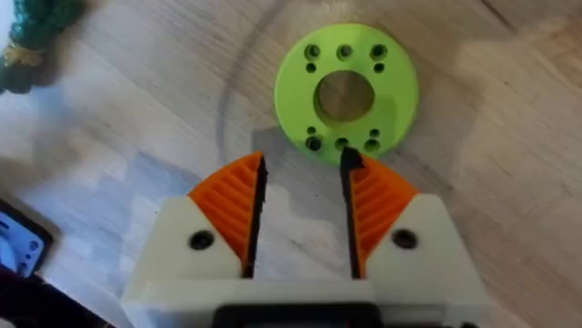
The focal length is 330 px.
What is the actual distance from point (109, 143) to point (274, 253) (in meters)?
0.162

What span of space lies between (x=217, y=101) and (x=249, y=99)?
24mm

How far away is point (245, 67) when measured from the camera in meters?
0.227

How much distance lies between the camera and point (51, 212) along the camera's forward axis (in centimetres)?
30.8

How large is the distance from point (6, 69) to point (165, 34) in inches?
4.42

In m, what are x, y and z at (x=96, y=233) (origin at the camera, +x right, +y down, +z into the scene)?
(-0.184, 0.069, 0.308)

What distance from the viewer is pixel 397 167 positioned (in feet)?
0.773

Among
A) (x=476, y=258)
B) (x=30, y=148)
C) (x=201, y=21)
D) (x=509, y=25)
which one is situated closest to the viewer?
(x=509, y=25)

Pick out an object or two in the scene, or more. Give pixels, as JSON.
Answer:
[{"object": "flat green ring", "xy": [346, 87]}]

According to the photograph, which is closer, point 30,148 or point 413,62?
point 413,62

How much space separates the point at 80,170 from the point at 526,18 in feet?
1.120

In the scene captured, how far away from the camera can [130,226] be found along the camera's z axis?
298 mm

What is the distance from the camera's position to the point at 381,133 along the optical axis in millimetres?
208

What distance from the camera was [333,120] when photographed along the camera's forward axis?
0.222 metres

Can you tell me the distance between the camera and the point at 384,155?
234 mm

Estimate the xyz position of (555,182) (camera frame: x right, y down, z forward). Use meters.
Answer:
(0.174, 0.016, 0.222)

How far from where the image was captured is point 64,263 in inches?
13.04

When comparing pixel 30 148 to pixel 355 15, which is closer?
pixel 355 15
